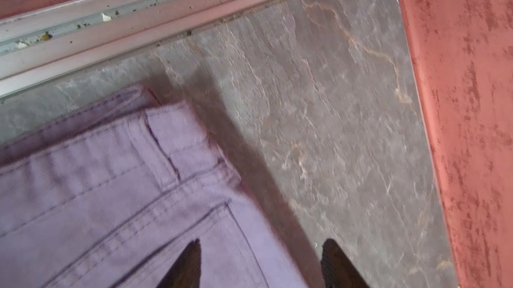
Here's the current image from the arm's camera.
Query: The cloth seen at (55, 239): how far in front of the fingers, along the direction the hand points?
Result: The cloth seen at (55, 239): 5.0cm.
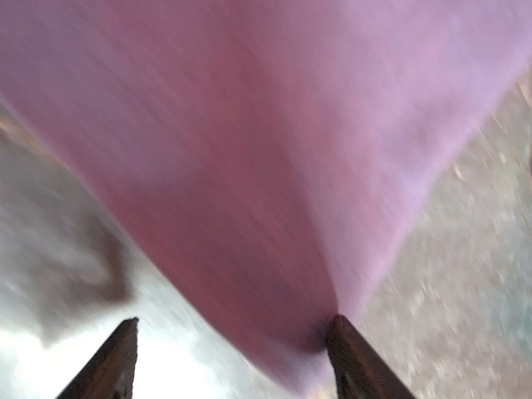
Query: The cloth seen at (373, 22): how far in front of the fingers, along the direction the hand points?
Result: The cloth seen at (373, 22): 6.5cm.
